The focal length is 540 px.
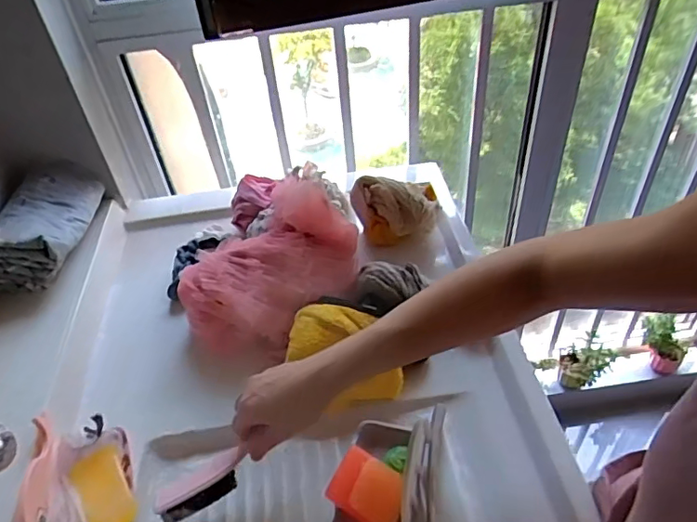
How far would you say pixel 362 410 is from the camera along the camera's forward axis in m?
0.632

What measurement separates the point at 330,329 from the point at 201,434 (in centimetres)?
19.3

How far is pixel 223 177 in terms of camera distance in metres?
1.088

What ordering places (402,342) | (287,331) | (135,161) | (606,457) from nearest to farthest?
(402,342)
(287,331)
(135,161)
(606,457)

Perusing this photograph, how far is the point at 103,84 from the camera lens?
89.2 centimetres

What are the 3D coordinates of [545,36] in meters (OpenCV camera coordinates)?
(0.341, -0.389, 0.932)

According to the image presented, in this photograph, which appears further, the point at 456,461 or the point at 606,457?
the point at 606,457

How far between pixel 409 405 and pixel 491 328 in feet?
0.592

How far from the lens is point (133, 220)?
898 mm

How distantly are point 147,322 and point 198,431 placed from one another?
20.7 cm

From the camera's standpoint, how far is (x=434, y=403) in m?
0.634

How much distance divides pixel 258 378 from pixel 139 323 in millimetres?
314

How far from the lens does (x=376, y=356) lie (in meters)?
0.485

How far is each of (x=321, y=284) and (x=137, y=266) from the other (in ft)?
1.061

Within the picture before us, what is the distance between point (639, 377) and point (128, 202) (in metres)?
1.407

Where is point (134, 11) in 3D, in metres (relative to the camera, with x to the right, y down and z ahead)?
(-0.327, -0.381, 0.822)

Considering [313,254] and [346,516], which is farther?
[313,254]

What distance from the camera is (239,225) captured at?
2.733ft

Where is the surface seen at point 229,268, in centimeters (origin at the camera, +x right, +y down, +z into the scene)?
(-15.2, 1.0, 68.6)

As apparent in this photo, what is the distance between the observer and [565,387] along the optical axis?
1.518 metres

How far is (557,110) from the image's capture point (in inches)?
41.85

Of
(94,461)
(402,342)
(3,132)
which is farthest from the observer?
(3,132)

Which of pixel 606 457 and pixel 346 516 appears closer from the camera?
pixel 346 516
